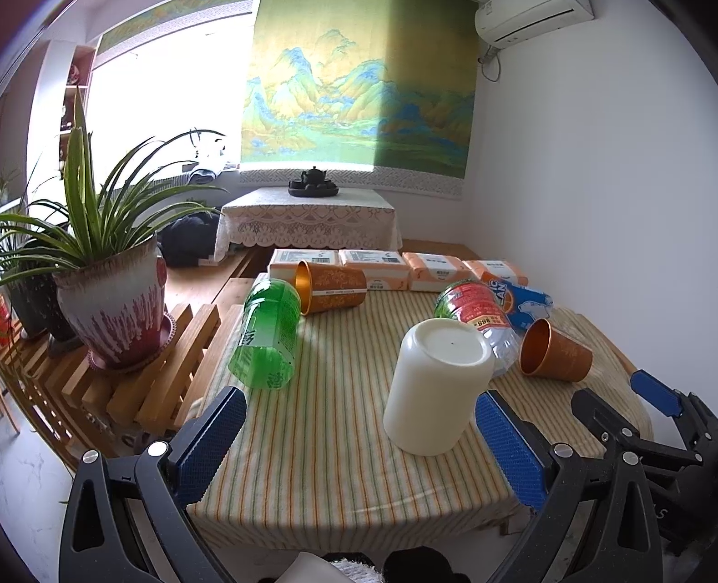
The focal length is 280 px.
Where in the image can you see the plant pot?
(112,305)

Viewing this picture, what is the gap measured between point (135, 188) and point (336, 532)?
0.422m

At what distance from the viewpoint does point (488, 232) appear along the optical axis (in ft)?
5.291

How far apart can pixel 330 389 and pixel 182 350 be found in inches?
8.62

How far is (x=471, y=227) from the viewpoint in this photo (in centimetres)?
183.8

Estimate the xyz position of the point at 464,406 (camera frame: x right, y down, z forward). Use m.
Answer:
(0.075, 0.081, 0.178)

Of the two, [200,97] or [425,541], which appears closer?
[425,541]

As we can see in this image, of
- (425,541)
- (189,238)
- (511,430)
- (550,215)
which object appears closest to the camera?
(511,430)

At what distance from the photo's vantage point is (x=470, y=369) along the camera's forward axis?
16.8 cm

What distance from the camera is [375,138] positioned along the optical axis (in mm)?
1573

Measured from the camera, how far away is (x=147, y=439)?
0.700ft

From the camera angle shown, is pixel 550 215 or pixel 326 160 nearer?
pixel 550 215

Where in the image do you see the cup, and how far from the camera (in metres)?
(438,385), 0.171 metres

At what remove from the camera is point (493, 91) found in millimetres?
1343

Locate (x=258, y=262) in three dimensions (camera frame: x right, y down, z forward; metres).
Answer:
(-0.502, -0.148, 1.341)

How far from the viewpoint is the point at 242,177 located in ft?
5.207

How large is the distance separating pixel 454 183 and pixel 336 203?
1.043 meters

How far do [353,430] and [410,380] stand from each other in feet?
0.272

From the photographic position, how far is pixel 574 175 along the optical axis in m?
0.854
